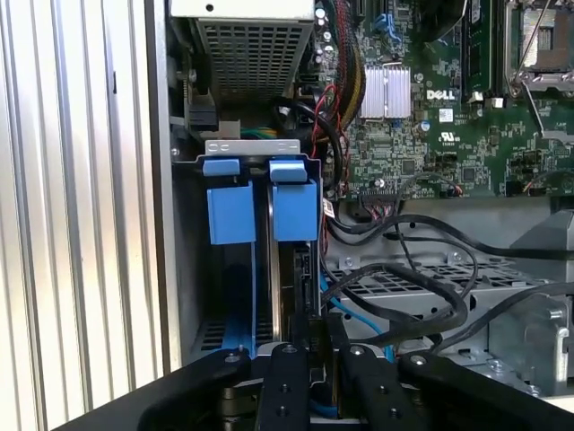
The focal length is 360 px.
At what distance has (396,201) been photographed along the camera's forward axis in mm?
308

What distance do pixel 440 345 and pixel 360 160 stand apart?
16.0cm

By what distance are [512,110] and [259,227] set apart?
0.28 m

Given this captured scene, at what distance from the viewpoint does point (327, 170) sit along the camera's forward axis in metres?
0.27

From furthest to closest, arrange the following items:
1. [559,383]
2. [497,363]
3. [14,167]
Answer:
[14,167] > [497,363] > [559,383]

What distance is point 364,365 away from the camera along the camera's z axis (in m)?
0.10

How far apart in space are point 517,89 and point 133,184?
1.174ft

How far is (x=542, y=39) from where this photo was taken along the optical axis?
321mm

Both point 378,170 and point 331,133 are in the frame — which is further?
point 378,170

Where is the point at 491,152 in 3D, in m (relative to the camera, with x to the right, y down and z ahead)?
(0.190, -0.063, 0.325)

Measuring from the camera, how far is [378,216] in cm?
31.0

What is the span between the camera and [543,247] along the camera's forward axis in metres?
0.27

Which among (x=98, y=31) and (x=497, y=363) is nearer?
(x=497, y=363)

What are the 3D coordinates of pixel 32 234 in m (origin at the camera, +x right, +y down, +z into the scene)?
(-0.218, 0.012, 0.302)

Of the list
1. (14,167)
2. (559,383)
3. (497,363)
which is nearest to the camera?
(559,383)

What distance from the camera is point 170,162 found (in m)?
0.15

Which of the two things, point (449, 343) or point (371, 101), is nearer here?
point (449, 343)

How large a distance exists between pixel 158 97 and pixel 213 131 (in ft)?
0.16

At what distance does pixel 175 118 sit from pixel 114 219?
0.621 feet

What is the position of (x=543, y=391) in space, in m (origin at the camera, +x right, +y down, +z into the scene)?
(0.142, 0.094, 0.194)

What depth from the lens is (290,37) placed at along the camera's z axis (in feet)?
0.56

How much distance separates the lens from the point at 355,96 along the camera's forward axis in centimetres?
24.0

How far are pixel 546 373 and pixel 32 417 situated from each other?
39.3cm
